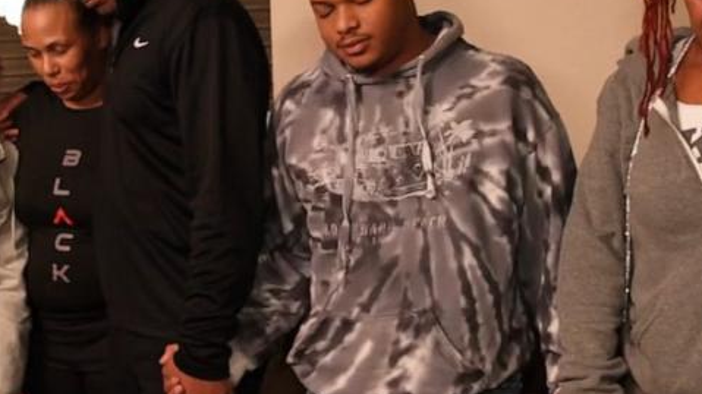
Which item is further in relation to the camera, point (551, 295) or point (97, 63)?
point (97, 63)

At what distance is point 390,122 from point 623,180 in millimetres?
326

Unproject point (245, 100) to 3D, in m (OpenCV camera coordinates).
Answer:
(-0.15, -0.14, 1.52)

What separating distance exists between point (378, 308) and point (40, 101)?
0.86 meters

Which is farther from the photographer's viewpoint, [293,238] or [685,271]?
[293,238]

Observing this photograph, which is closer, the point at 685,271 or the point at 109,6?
the point at 685,271

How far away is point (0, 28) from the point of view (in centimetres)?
566

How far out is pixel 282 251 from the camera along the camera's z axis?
160 centimetres

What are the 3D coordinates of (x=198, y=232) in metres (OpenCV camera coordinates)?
(-0.22, 0.05, 1.51)

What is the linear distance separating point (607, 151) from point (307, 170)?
42 centimetres

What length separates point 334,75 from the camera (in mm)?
1521

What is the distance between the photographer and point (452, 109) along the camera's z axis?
1446 millimetres

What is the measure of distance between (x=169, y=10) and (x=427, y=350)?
647 millimetres

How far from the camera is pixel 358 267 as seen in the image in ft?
4.76

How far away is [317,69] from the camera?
5.13 ft

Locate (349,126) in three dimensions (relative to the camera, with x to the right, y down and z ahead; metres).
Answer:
(0.00, -0.10, 1.47)

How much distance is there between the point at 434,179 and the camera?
1425mm

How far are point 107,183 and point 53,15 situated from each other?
0.36 metres

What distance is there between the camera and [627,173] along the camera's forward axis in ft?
4.41

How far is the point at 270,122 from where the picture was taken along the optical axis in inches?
62.7

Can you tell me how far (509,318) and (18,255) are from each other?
0.94 meters
